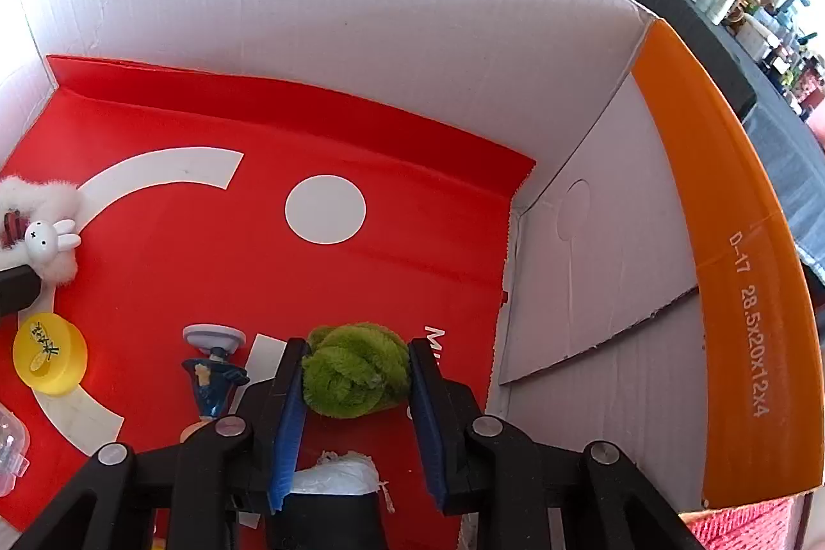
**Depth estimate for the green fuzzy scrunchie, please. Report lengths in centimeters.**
9.9

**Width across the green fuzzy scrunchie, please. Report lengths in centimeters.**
2.8

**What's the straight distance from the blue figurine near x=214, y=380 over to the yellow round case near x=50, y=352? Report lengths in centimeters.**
6.3

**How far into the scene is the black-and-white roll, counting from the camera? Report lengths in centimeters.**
8.2

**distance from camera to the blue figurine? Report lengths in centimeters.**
10.7

